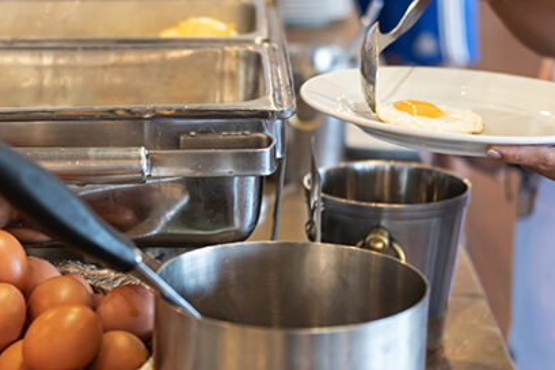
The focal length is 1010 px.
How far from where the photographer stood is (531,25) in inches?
55.1

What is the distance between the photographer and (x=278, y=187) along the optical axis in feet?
3.28

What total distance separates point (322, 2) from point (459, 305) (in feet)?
4.97

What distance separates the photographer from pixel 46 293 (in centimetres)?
76

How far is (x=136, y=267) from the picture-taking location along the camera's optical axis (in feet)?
2.01

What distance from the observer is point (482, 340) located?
1114 millimetres

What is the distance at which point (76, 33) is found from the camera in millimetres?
1564

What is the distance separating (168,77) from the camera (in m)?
1.20

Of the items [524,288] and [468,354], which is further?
[524,288]

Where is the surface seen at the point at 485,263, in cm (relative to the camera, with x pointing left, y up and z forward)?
(-45, -17, 221)

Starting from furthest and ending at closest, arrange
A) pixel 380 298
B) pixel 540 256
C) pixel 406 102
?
pixel 540 256 → pixel 406 102 → pixel 380 298

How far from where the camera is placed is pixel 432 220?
3.34 feet

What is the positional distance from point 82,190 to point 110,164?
6 cm

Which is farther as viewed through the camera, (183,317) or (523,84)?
(523,84)

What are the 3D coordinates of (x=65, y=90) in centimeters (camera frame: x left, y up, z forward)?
(25, 11, 119)

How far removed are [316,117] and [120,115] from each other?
61cm

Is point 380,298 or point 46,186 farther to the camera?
point 380,298

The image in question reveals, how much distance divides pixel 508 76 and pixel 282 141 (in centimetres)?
35

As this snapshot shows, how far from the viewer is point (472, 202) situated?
7.17 ft

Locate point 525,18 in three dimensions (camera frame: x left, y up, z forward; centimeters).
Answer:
(-33, 23, 139)

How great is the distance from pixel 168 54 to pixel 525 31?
53 centimetres

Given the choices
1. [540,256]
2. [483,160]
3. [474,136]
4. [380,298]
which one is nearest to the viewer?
[380,298]

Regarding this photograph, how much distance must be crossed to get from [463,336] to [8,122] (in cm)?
55
